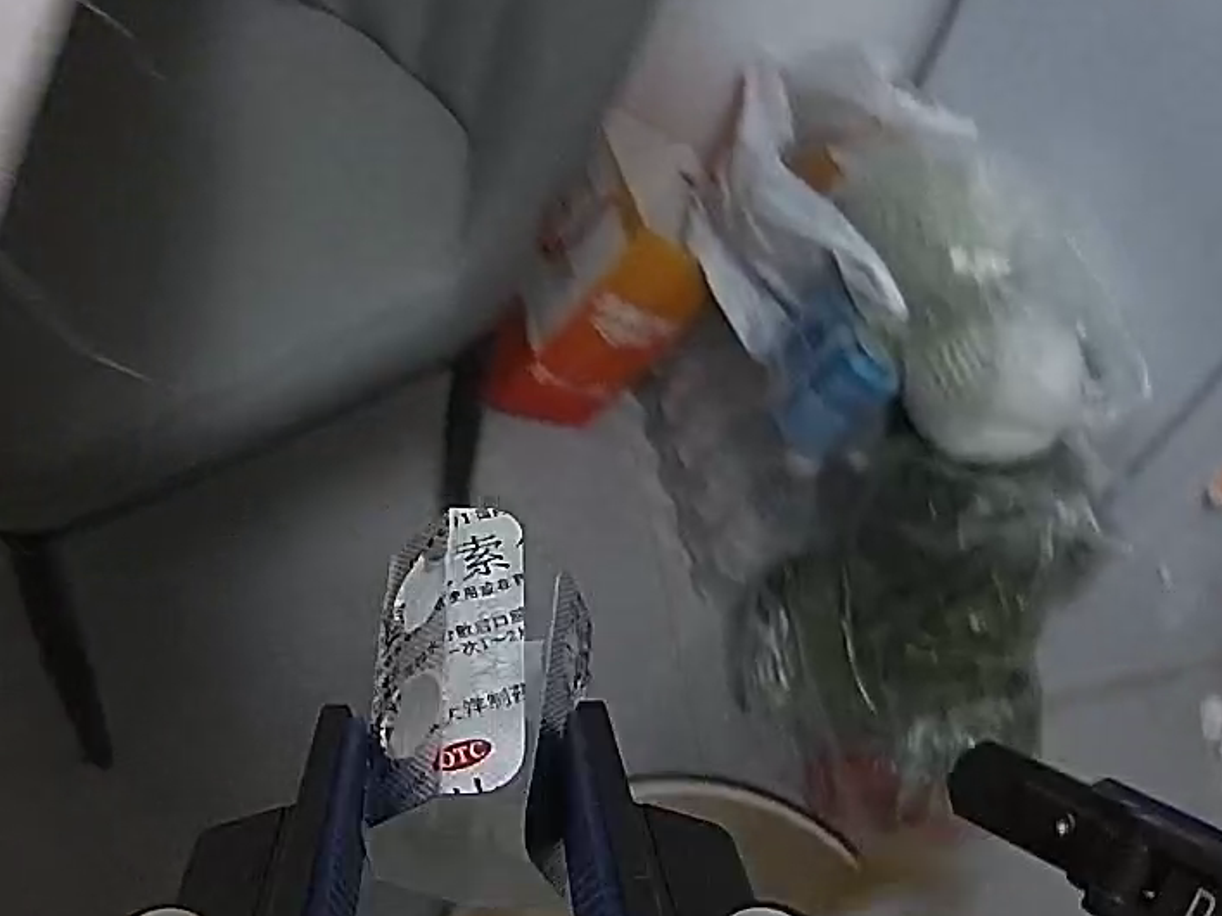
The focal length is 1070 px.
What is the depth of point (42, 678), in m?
0.860
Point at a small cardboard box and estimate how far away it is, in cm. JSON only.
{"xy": [614, 286], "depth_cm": 95.0}
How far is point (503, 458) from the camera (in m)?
1.082
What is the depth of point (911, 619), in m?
0.785
